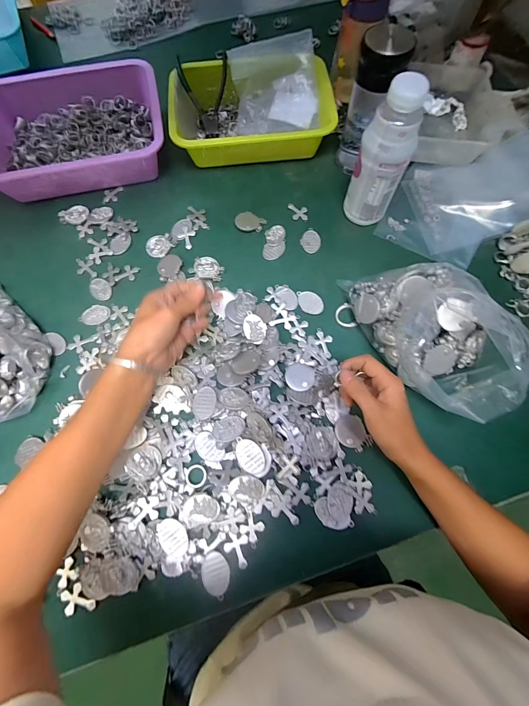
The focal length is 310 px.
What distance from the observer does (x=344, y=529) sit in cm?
37.3

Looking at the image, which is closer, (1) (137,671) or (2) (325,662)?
(2) (325,662)

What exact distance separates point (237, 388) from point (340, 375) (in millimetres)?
140

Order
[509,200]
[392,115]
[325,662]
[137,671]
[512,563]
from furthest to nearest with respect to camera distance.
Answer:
[137,671], [509,200], [392,115], [512,563], [325,662]

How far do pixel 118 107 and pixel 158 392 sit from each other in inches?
20.21

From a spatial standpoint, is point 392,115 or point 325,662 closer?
point 325,662

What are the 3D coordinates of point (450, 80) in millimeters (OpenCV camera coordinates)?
(357, -522, 566)

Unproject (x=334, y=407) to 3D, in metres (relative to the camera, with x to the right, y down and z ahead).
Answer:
(0.091, 0.070, 0.413)

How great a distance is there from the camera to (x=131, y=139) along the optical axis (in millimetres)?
505

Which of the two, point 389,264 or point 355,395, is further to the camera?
point 389,264

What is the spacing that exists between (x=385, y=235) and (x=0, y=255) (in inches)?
24.51

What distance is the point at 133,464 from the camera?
1.239 feet

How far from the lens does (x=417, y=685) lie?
0.667ft

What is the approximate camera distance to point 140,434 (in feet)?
1.316

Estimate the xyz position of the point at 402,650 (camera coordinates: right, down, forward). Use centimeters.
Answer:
(9.1, 19.6, 22.1)

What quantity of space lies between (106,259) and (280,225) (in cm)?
28.3

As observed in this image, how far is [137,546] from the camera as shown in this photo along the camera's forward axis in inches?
14.39

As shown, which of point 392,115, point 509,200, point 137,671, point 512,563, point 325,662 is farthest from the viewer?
point 137,671

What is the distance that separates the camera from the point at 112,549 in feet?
1.175

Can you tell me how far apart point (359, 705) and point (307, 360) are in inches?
11.90

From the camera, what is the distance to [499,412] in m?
0.357

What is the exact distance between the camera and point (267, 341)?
437mm

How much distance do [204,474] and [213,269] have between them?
289 millimetres
